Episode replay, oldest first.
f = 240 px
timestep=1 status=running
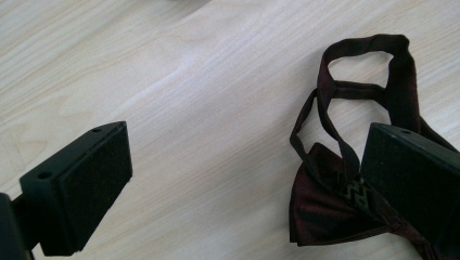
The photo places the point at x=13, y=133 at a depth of 17.5 centimeters.
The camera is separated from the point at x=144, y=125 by 16.2 centimeters.
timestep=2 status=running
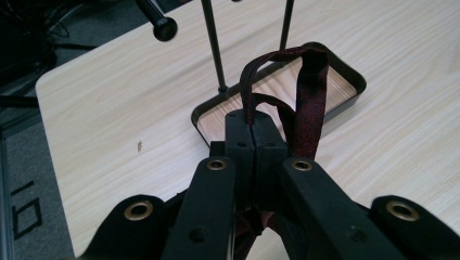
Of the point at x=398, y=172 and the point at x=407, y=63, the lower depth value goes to the point at x=398, y=172.
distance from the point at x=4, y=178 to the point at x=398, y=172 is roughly 141.3 centimeters
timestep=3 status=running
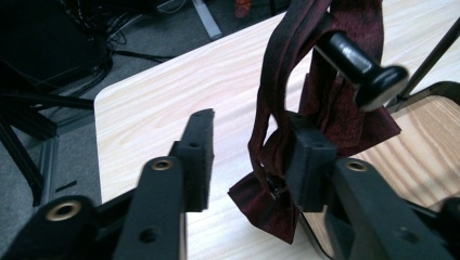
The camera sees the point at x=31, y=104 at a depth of 107.1 centimeters.
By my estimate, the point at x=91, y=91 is 129.2 centimeters from the camera.
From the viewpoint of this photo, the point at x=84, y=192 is 99.5 centimeters away.
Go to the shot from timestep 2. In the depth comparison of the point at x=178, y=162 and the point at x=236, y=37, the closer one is the point at x=178, y=162.
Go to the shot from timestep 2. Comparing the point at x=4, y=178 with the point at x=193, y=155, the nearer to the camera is the point at x=193, y=155.
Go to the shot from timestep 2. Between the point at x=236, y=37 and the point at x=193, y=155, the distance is 20.3 centimeters.
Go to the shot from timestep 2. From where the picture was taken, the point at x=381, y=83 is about 30.5 centimeters away.
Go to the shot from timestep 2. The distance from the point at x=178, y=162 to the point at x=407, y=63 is 33.0 centimeters.
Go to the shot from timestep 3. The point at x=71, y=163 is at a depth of 108.5 centimeters.
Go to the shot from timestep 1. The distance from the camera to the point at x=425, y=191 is 6.7 centimeters.
